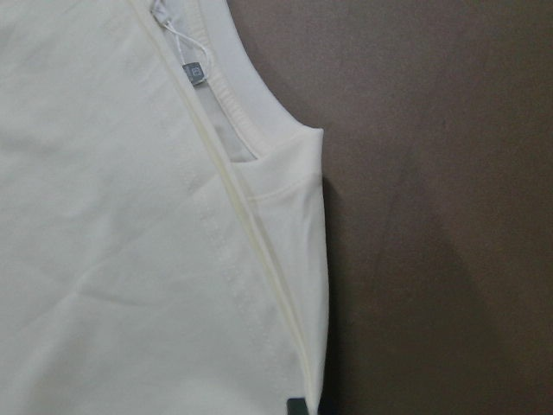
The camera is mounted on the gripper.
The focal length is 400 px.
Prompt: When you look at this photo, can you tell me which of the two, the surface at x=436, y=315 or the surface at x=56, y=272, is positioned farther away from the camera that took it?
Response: The surface at x=56, y=272.

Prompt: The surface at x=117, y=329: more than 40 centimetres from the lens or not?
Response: no

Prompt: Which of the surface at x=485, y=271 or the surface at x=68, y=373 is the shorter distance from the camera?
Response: The nearer one is the surface at x=485, y=271.

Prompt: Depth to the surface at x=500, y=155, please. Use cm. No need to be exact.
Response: 20 centimetres.

